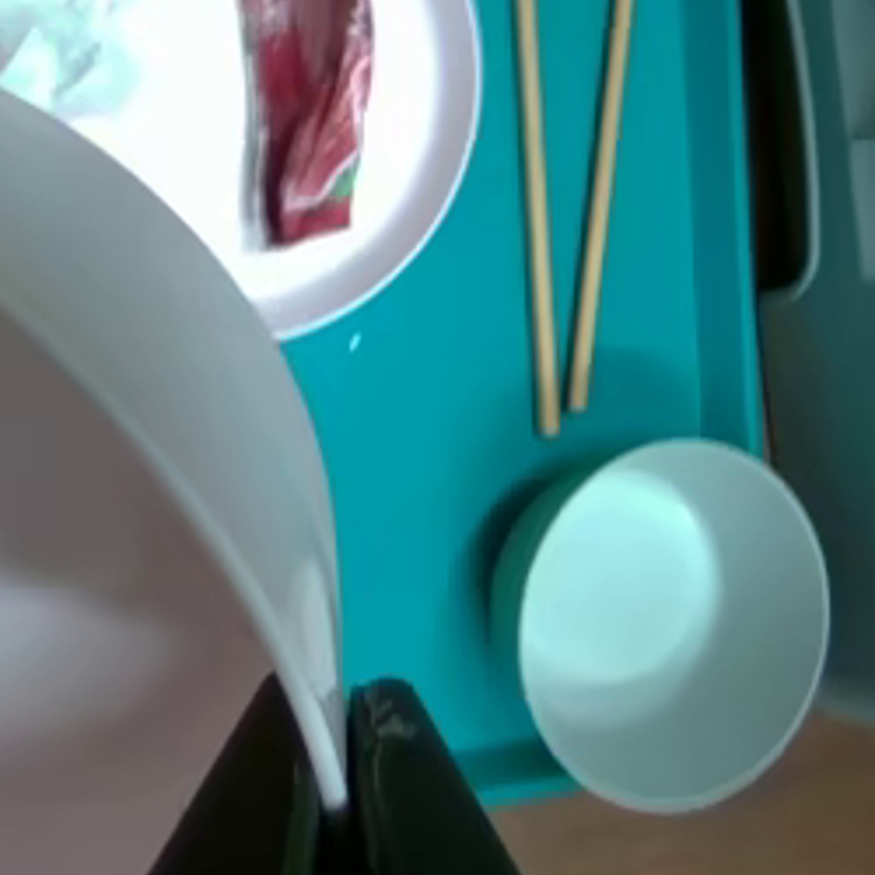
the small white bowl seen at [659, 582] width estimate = 11.2 centimetres
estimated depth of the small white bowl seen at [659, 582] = 41.8 centimetres
